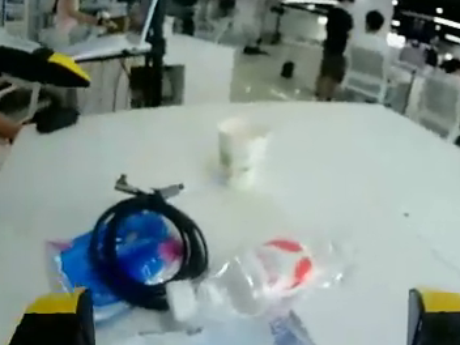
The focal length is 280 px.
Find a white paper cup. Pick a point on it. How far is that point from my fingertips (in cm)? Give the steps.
Where the fingertips would meet: at (271, 284), depth: about 12.8 cm
White paper cup: at (237, 141), depth: about 33.6 cm
Ahead = object depth - fingertip depth = 33.6 - 12.8 = 20.8 cm
Right of the fingertips: about -2.5 cm
Down from the fingertips: about -9.2 cm
Distance = sqrt(ahead^2 + right^2 + down^2) = sqrt(20.8^2 + (-2.5)^2 + (-9.2)^2) = 22.9 cm
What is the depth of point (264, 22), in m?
4.729
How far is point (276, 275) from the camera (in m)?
0.200
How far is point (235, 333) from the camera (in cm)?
18.8
